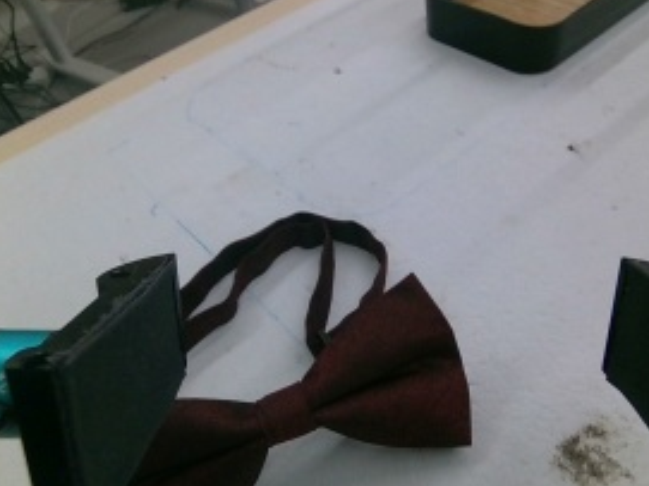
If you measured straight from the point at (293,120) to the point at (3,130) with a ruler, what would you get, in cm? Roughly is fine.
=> About 145 cm.
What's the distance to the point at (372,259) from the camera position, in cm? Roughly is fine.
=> About 23 cm.
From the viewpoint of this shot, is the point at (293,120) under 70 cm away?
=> Yes.
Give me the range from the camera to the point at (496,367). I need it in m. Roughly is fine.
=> About 0.19 m.
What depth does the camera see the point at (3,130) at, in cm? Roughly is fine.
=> About 146 cm.
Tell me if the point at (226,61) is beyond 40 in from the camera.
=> No.
